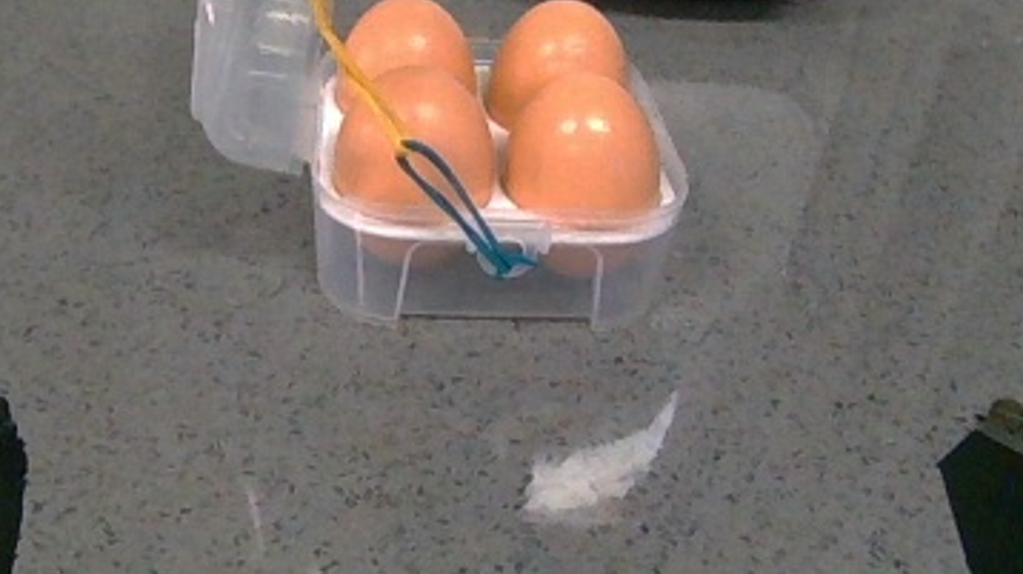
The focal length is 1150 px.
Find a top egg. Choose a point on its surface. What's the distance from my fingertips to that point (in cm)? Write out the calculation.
Where the fingertips would meet: at (483, 443), depth ~ 10.2 cm
Top egg: at (561, 35), depth ~ 33.1 cm
Ahead = object depth - fingertip depth = 33.1 - 10.2 = 22.9 cm
Right of the fingertips ~ 4.3 cm
Down from the fingertips ~ -7.0 cm
Total distance = sqrt(ahead**2 + right**2 + down**2) = sqrt(22.9**2 + 4.3**2 + (-7.0)**2) = 24.3 cm
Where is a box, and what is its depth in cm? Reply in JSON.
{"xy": [261, 87], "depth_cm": 27.7}
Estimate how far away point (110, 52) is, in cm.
44.3
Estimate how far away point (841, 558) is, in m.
0.248
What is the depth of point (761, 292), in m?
0.329
